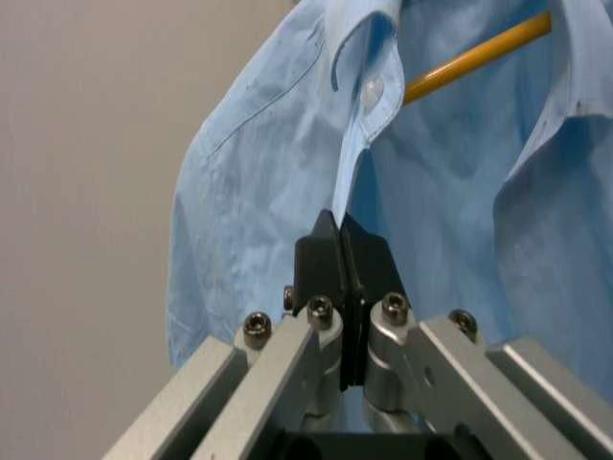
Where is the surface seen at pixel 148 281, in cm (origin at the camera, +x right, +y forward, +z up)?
(-27.0, 53.8, -6.6)

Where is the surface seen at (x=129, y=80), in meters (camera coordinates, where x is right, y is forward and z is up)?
(-0.310, 0.548, 0.201)

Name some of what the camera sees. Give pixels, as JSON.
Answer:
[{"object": "hanger bar", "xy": [475, 60]}]

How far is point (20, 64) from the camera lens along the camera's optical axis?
46.2 cm

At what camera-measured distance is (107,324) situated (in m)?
0.498

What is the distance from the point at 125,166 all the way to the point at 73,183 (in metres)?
0.079

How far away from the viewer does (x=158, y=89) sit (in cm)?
57.6

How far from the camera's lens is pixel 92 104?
0.510m

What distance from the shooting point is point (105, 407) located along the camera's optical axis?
1.601ft

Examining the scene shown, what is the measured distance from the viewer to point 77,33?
1.671 feet

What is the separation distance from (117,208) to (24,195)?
11.8cm

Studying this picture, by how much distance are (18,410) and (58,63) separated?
1.291ft

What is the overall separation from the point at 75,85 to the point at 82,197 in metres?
0.139

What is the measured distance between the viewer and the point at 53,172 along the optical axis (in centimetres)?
47.1

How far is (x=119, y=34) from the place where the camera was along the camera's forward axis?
0.546 metres

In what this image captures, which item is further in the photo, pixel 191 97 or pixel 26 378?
pixel 191 97
